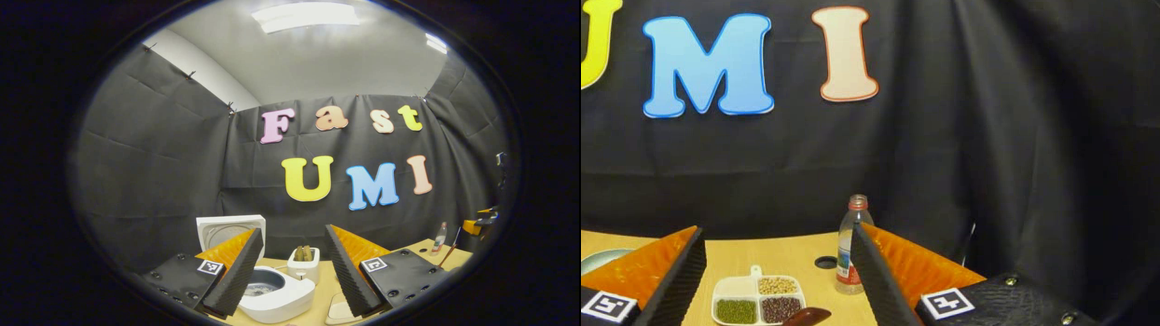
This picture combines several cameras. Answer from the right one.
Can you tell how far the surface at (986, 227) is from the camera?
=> The surface at (986, 227) sits 784 mm from the camera.
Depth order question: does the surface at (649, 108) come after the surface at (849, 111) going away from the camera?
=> no
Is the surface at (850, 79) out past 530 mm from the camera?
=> yes
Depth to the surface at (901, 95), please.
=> From where the picture was taken, the surface at (901, 95) is about 902 mm away.
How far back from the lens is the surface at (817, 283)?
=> By my estimate, the surface at (817, 283) is 551 mm from the camera.
